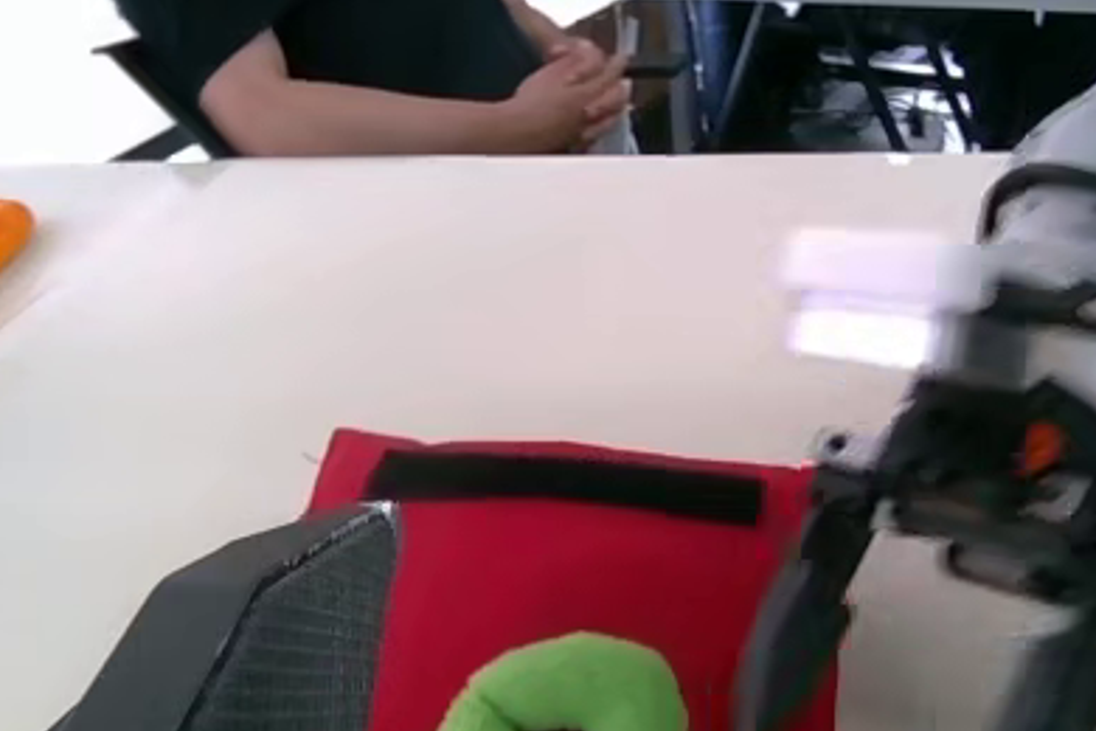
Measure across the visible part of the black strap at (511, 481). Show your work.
Actual span ≈ 13.7 cm
Edges: (373, 472), (763, 499)
Span in pixels = sqrt((763 - 373)^2 + (499 - 472)^2) = 391 px
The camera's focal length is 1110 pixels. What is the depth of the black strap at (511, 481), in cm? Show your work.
Depth = focal length * actual span / span in pixels = 1110 * 13.7 / 391 = 38.9 cm
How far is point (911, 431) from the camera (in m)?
0.267
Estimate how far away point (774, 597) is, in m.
0.290
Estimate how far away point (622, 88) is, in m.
1.101
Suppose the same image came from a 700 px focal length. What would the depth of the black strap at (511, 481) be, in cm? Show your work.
Depth = focal length * actual span / span in pixels = 700 * 13.7 / 391 = 24.5 cm
